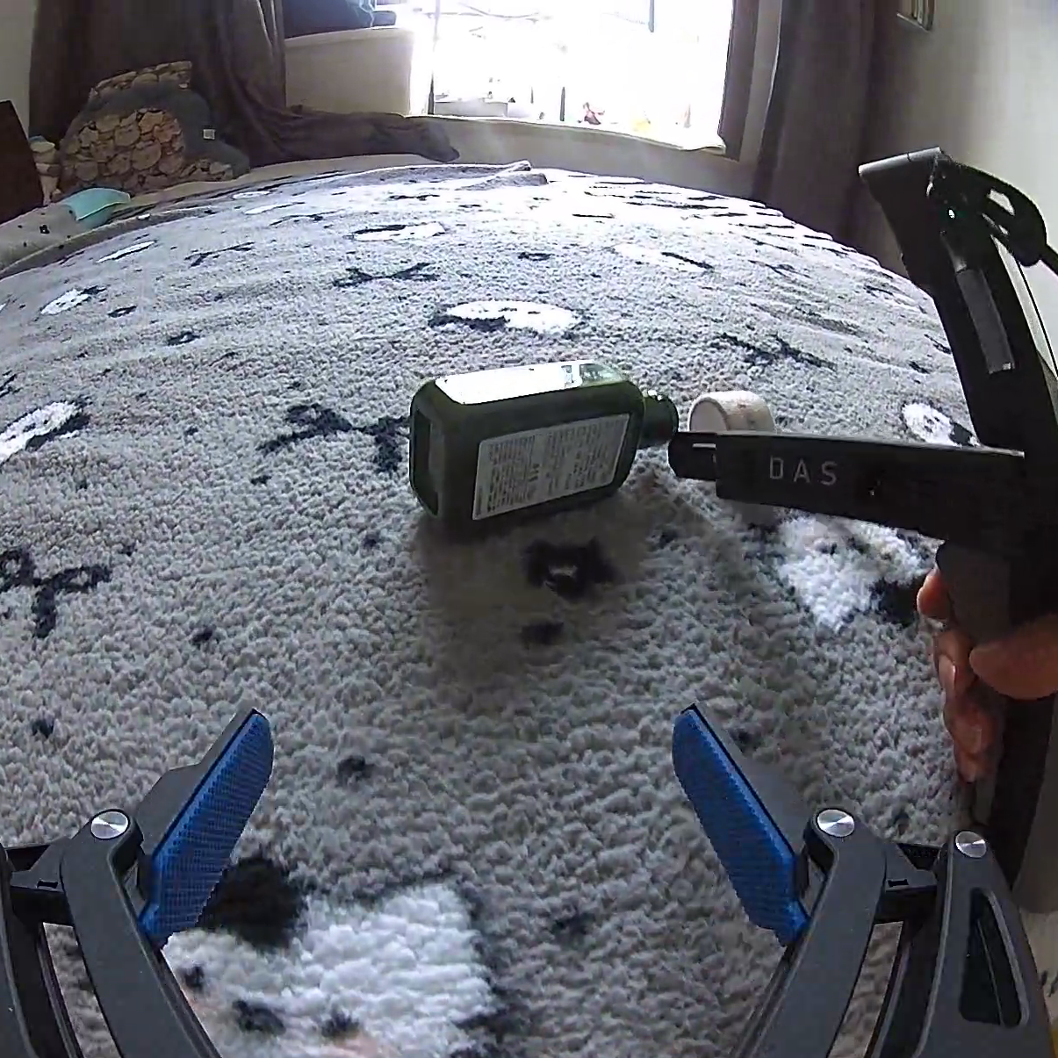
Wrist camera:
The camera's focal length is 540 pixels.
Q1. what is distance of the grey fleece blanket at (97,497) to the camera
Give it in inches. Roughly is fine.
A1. I'd say 8 in.

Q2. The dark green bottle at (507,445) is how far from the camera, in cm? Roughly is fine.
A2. Close to 16 cm.

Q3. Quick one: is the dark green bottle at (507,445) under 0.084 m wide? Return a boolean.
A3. True

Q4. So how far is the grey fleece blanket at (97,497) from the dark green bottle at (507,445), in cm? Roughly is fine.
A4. 18 cm or so.

